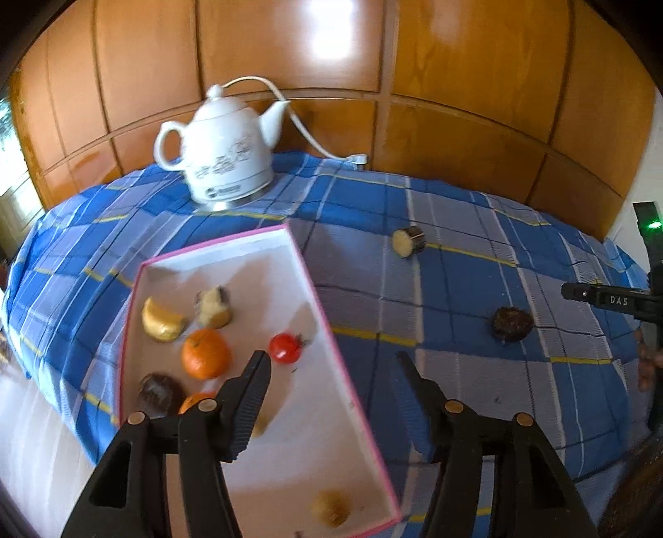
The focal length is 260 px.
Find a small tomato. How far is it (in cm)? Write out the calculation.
Pixel: (285, 348)
Edges: (268, 342), (301, 353)
Size in pixels = √((301 - 268)² + (353 - 342)²) = 35 px
Actual size ≈ 2.7 cm
Distance = focal length × actual size / size in pixels = 260 × 2.7 / 35 = 20.1 cm
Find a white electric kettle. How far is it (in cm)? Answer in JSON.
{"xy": [226, 155], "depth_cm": 30.6}
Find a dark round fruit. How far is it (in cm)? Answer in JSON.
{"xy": [512, 323], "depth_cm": 21.1}
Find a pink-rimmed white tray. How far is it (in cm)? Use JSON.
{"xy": [307, 414], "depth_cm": 17.7}
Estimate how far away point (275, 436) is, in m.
0.164
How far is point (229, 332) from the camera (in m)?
0.221
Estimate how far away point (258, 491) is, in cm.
13.4
